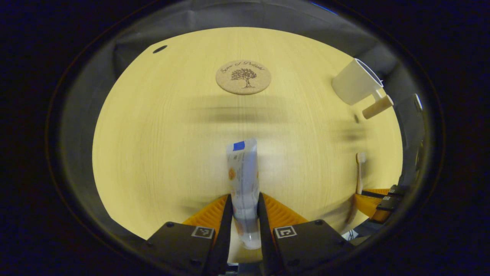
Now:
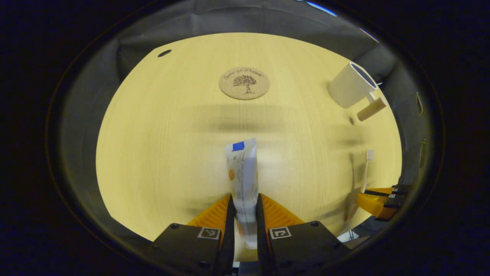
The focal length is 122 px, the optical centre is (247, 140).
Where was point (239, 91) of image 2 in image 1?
[238, 86]
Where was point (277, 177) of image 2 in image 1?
[279, 177]
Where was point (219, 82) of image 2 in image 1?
[215, 76]
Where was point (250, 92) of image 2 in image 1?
[250, 86]
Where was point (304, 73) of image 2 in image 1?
[306, 67]
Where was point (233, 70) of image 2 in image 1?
[231, 63]
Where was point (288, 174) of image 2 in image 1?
[291, 175]
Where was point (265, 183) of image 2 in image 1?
[267, 181]
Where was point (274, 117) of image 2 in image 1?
[276, 113]
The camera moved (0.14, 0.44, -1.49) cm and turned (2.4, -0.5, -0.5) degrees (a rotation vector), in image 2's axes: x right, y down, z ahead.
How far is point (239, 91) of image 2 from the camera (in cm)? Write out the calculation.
Same point in image 1: (238, 86)
Lens distortion: too large to triangulate
Depth by eye ≈ 21.5 cm
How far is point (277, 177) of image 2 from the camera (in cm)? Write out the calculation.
Same point in image 1: (279, 177)
Lens distortion: too large to triangulate
Depth by eye ≈ 17.6 cm
